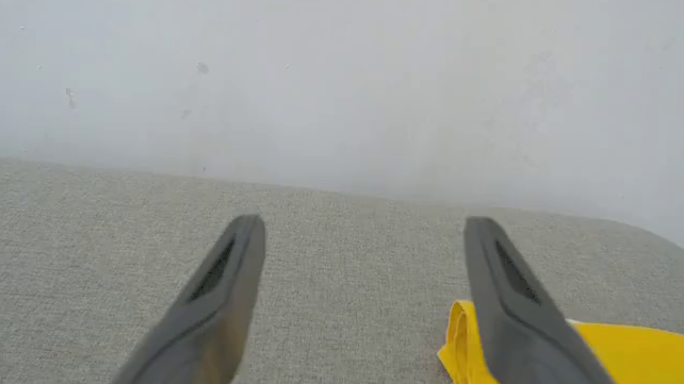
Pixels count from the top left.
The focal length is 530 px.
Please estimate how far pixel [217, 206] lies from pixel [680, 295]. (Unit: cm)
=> 33.7 centimetres or so.
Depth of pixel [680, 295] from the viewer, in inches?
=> Estimated at 14.5 inches.
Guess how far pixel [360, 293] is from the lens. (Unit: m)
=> The depth is 0.315 metres.
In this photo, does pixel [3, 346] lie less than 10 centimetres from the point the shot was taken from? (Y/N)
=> N
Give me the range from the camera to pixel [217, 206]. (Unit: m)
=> Estimated at 0.379 metres.
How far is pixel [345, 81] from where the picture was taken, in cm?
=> Its depth is about 47.2 centimetres.
